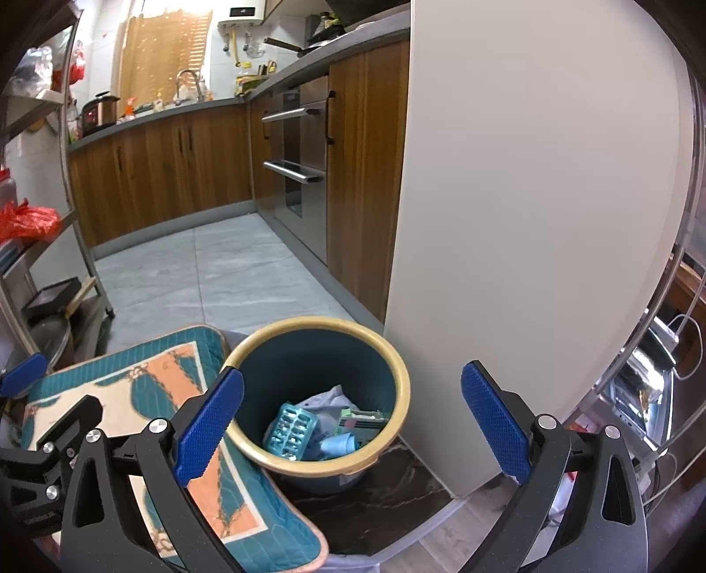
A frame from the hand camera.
**Question:** 30in: is the surface at 172,109 farther than that from the camera? Return a boolean.
**Answer:** true

**Question:** What's the depth of the surface at 338,462 in this frame (inches)? A rough figure will do.
**Answer:** 10in

**Question:** I'd like to know the distance between the surface at 258,488 and the surface at 320,155. [inches] A rough figure will do.
**Answer:** 31in

**Question:** Which is the more distant of the surface at 239,79 and the surface at 379,483?
**Answer:** the surface at 239,79

**Question:** The surface at 243,356 — depth (inches)? A rough figure will do.
**Answer:** 15in

